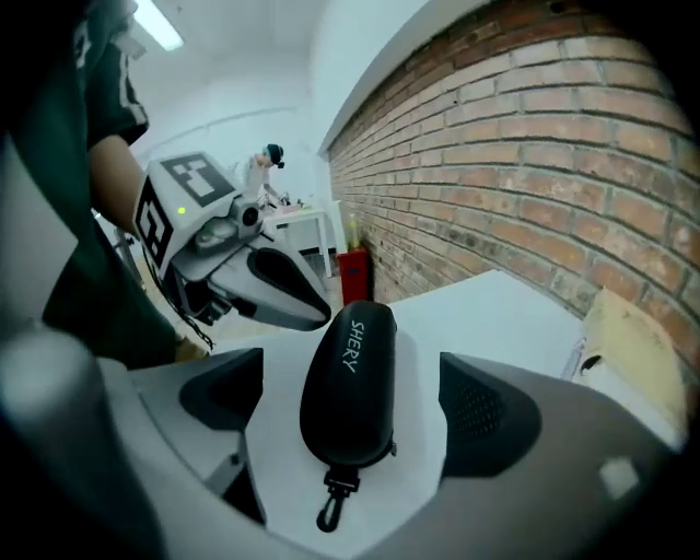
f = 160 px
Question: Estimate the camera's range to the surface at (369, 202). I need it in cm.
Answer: ~101.8 centimeters

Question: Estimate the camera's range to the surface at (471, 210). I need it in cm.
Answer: ~37.4 centimeters

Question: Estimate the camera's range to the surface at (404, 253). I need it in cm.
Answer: ~75.8 centimeters

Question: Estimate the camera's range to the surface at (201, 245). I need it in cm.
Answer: ~9.4 centimeters

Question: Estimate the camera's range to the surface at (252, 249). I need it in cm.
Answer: ~13.9 centimeters

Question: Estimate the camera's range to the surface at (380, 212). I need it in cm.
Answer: ~90.4 centimeters

